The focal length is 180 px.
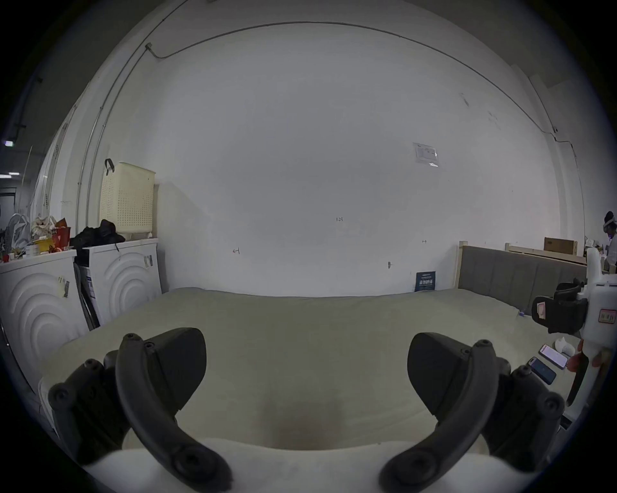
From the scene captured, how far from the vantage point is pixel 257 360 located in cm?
46.9

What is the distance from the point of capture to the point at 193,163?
1.020 meters

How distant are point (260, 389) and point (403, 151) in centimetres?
143.9

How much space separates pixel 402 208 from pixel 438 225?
1.083 ft

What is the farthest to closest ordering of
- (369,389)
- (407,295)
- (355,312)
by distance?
1. (407,295)
2. (355,312)
3. (369,389)

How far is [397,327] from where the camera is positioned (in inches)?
25.26

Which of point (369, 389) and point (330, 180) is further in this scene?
point (330, 180)

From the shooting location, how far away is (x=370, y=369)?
0.422 meters

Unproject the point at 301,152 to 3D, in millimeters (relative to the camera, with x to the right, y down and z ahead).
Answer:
(-43, -583, 1025)

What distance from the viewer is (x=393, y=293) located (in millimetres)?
1116

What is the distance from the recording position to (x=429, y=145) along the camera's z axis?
1024 millimetres

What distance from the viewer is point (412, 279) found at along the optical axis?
1112mm

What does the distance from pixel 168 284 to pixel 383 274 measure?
5.134 ft

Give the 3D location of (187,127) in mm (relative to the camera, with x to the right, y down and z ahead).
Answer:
(-916, -910, 980)

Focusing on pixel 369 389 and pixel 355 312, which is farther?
pixel 355 312

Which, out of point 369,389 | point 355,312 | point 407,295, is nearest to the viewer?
point 369,389

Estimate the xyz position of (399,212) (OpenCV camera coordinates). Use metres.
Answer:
(0.586, -0.222, 1.073)

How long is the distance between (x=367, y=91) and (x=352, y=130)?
42.1cm

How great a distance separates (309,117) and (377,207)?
741mm

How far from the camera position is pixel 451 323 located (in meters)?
0.585

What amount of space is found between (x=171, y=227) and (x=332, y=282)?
3.915 feet

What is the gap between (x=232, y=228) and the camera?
1.073 m

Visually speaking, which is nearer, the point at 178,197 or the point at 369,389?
the point at 369,389
